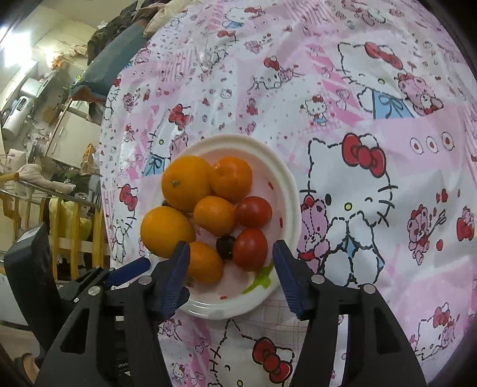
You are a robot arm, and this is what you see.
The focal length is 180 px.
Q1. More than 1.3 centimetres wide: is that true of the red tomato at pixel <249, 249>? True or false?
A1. True.

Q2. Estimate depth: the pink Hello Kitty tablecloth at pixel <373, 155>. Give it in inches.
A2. 4.6 inches.

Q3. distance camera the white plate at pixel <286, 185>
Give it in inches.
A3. 5.9 inches.

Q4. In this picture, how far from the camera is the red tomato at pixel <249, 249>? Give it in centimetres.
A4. 14.7 centimetres.

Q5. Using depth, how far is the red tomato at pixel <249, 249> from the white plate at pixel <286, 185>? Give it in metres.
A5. 0.062 metres.

